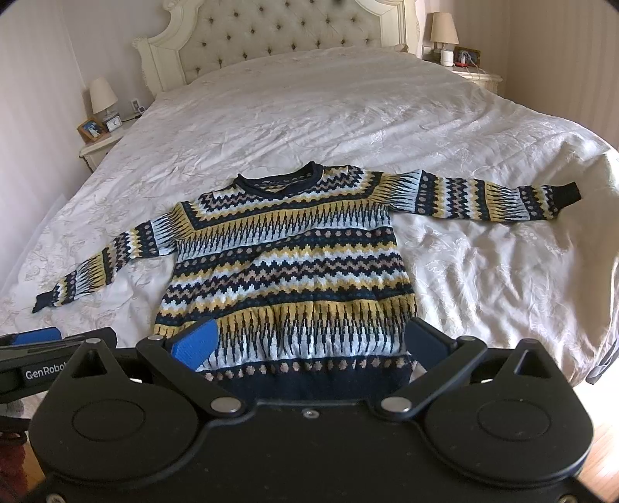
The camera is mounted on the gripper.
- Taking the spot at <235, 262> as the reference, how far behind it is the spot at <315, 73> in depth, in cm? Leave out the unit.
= 73.1
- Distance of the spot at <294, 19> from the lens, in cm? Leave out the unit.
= 131.3
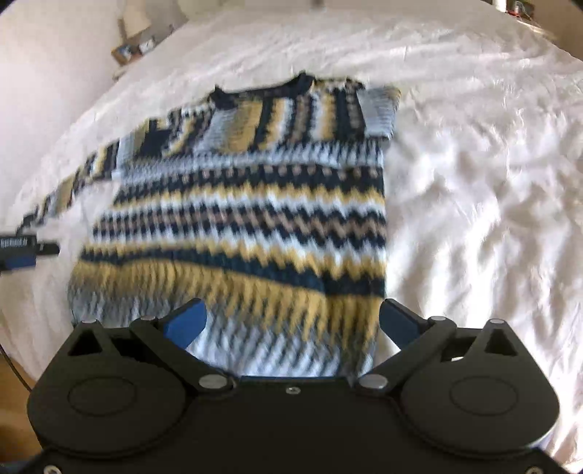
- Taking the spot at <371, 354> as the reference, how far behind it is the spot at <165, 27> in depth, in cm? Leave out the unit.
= 112.4
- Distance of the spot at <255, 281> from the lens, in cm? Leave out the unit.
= 23.3
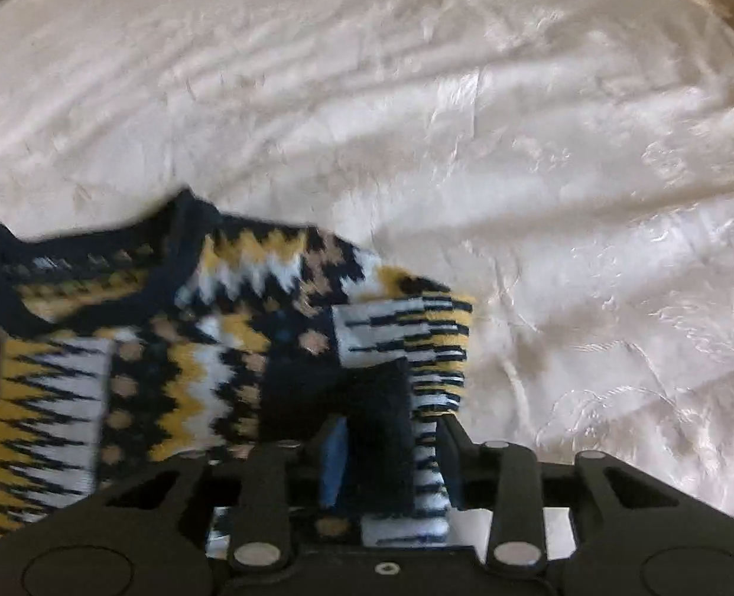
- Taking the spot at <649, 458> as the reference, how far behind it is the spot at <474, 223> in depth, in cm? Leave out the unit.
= 7.2
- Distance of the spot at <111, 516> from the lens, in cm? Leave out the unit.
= 5.8
